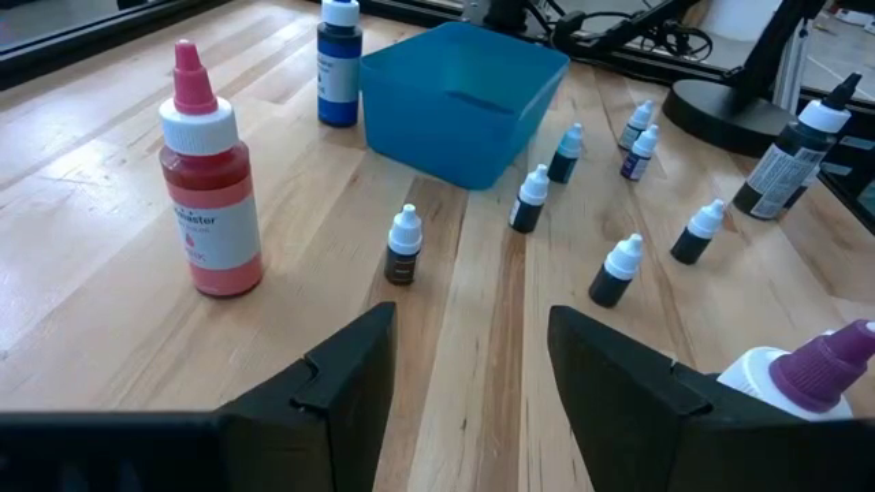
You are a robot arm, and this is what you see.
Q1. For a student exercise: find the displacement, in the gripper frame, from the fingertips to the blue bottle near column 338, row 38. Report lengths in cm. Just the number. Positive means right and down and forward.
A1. (-8.7, -9.1, 26.6)

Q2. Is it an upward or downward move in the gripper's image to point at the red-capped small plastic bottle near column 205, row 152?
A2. up

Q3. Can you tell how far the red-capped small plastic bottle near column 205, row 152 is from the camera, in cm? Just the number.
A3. 17.4

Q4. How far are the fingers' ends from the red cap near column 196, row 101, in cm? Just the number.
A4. 13.9

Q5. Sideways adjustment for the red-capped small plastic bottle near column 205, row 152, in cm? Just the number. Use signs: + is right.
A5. -10.3

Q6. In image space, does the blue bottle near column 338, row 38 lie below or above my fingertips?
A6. above

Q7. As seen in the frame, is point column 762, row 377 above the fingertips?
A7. no

